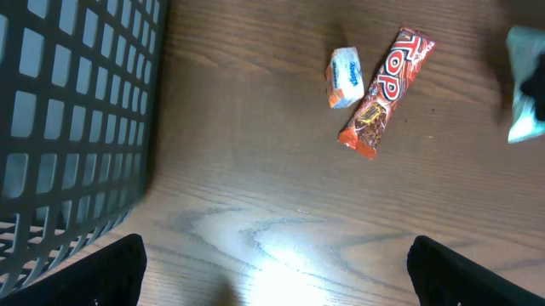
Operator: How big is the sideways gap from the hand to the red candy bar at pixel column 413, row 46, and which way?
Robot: 0.171 meters to the right
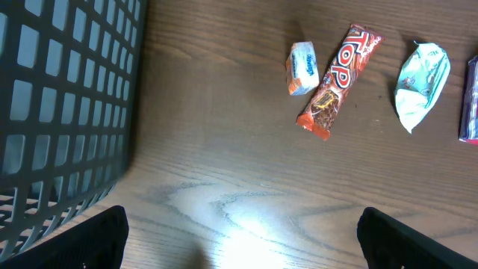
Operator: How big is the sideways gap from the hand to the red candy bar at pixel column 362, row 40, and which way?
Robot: 0.171 meters to the right
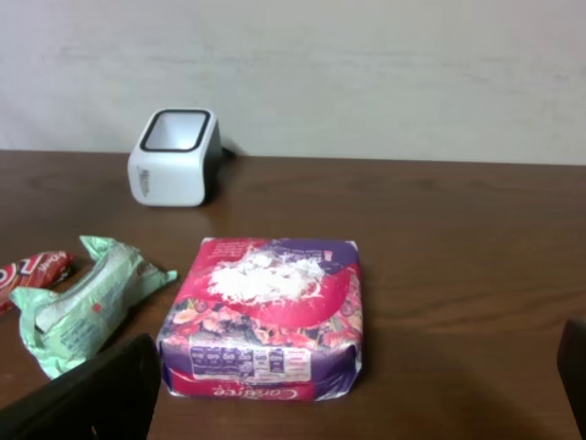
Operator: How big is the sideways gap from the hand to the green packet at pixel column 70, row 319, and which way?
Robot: 0.194 meters to the left
